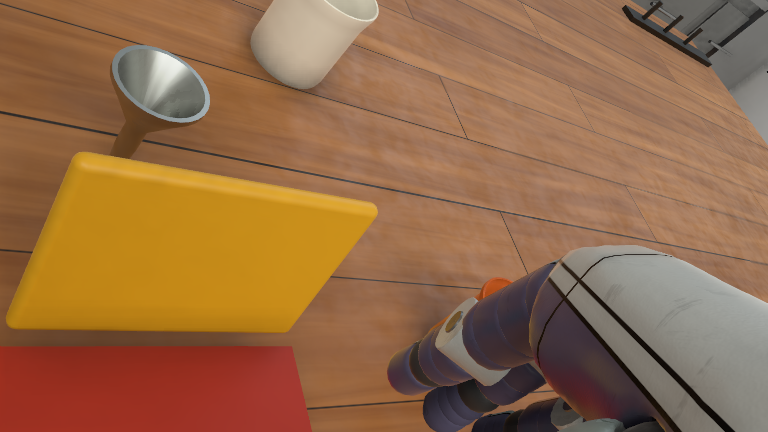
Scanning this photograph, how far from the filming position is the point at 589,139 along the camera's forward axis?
131.4 cm

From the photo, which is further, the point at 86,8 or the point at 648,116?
the point at 648,116

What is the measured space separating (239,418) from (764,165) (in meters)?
2.128

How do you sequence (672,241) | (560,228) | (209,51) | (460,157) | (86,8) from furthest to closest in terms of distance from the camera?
(672,241) → (560,228) → (460,157) → (209,51) → (86,8)

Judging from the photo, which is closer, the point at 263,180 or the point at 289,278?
the point at 289,278

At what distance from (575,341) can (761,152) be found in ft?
7.970

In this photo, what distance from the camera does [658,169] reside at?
1.466 meters

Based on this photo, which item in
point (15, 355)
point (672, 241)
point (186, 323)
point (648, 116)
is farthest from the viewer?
point (648, 116)

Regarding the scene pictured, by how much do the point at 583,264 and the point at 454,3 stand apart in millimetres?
1242

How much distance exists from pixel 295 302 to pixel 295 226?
84 mm

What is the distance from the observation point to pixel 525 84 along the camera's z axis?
1.272 meters

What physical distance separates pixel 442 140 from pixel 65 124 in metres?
0.520

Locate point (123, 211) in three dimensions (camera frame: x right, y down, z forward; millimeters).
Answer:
(-137, -2, 357)

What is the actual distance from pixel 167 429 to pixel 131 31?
0.437 meters

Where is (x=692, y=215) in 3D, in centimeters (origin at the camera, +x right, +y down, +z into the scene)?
(65.1, -0.1, 143.0)

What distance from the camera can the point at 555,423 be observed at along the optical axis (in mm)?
172

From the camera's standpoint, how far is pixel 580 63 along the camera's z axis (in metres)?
1.557

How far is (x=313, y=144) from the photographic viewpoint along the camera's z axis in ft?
2.521

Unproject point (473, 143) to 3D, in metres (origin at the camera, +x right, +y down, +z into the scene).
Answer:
(0.133, -0.108, 1.008)

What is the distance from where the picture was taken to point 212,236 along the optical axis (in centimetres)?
39.9

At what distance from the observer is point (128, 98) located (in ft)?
1.578

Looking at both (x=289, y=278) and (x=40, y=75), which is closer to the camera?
(x=289, y=278)

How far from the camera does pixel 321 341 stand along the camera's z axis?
61.0cm
